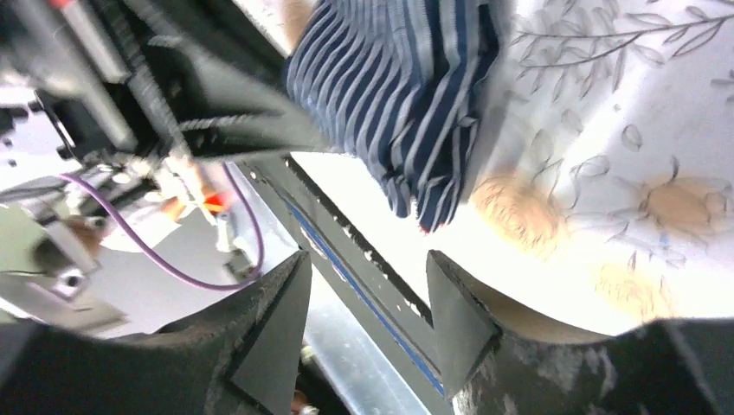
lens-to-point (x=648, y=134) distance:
9.1 centimeters
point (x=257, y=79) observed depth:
16.1 centimeters
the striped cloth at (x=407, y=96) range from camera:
11.8 centimeters
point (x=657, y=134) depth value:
8.9 centimeters
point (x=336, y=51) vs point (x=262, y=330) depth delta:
5.5 centimeters
